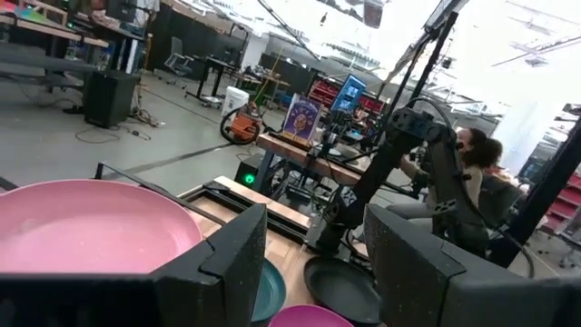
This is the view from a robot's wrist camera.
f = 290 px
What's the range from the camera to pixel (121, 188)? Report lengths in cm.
37.5 cm
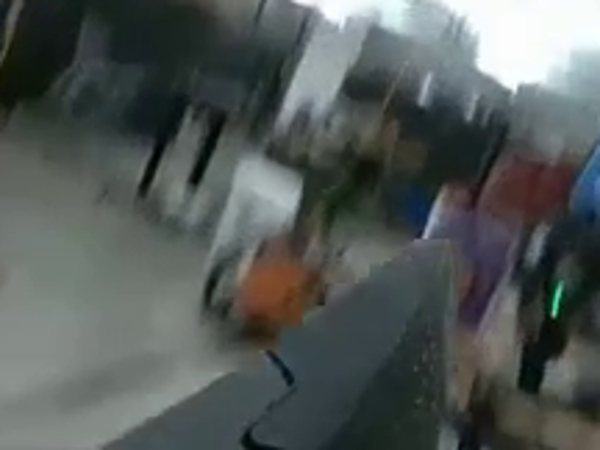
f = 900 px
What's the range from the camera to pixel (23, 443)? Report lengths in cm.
308.3 cm
